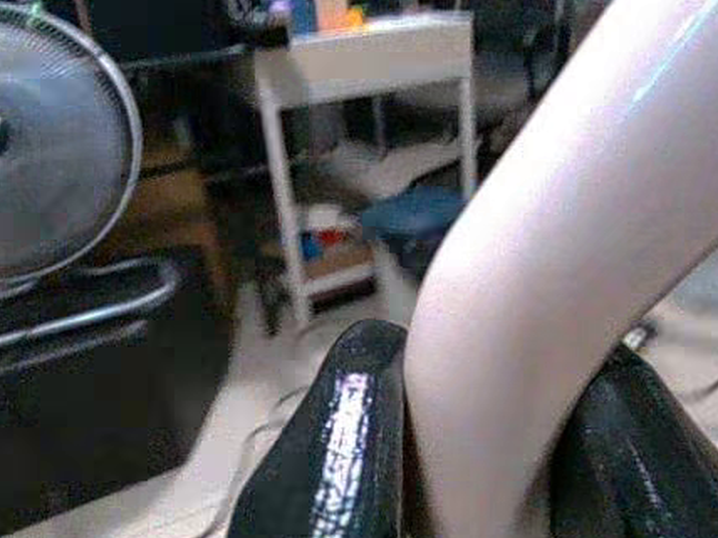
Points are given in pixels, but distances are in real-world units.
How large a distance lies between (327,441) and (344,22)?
142.6cm

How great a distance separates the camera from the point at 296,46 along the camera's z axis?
1323 mm

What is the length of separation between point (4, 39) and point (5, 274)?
35.0cm

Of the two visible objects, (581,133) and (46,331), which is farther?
(46,331)

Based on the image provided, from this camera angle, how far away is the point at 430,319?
0.236 feet

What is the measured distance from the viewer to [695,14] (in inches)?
2.34

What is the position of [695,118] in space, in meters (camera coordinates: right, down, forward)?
(0.031, -0.014, 0.060)

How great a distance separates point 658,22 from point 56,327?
3.697ft

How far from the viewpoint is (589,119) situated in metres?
0.06

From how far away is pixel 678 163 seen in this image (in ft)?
0.20

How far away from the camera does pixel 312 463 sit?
0.06 m

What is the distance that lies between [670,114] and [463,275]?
2.5 cm

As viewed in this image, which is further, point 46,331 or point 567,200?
point 46,331

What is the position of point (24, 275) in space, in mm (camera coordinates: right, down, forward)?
(-501, 11, 1062)

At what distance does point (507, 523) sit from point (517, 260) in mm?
31

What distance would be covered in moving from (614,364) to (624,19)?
0.04 m

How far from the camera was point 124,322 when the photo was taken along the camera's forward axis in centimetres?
109.1

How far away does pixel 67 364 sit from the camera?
1044 millimetres

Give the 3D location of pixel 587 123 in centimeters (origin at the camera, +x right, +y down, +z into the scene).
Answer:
(2.2, -1.4, 6.3)

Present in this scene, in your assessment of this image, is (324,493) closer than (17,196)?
Yes

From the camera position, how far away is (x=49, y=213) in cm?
106.5
